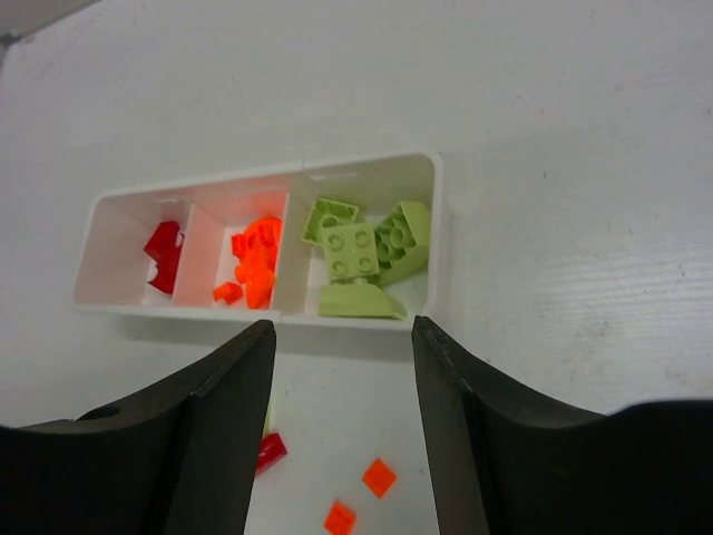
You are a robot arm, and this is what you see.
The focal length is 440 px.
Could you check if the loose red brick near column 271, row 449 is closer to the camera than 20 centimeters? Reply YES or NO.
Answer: NO.
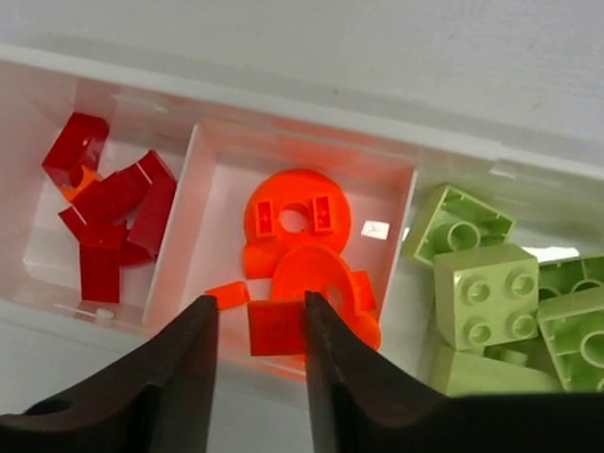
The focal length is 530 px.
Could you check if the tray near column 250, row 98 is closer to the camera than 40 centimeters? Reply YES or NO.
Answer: YES.
